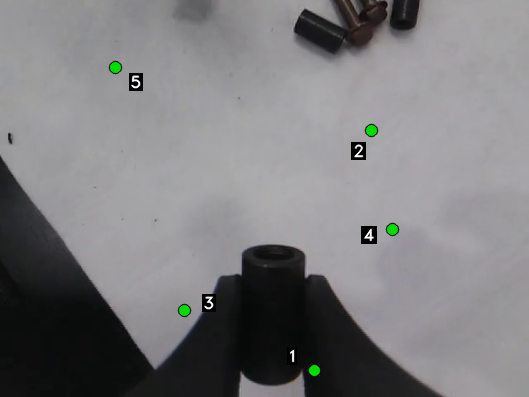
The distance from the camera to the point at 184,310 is 28cm.
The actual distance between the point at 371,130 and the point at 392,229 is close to 7cm.
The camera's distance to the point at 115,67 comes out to 29cm.
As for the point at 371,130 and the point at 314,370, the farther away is the point at 371,130.
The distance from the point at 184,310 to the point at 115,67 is 18cm.
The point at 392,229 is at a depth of 28cm.
